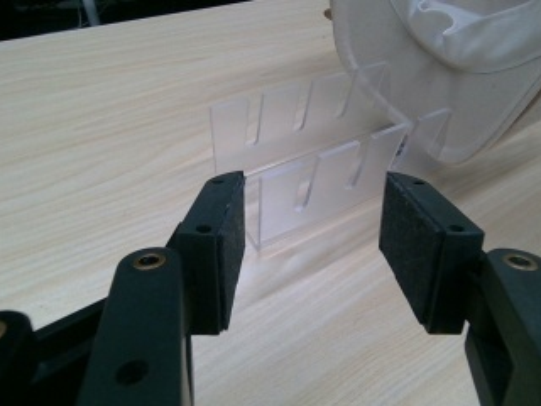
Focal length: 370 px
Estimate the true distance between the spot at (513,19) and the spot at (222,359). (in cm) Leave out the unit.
23.1

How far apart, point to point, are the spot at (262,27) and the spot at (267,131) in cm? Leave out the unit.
24.1

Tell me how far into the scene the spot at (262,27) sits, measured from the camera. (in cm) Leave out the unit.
43.8

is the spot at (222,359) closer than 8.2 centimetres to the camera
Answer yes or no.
no

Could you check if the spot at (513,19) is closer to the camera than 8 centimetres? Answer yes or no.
no

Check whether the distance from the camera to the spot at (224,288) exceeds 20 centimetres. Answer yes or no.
no

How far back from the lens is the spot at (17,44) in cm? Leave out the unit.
38.5

